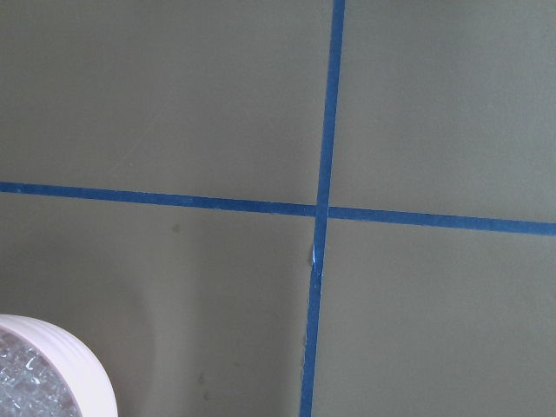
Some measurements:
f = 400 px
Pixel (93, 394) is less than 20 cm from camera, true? no
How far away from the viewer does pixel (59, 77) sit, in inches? 15 in
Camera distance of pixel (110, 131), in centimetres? 37 cm
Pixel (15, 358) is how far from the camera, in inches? 13 in
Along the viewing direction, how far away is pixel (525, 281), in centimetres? 32 cm
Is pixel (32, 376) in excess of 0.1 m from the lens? yes
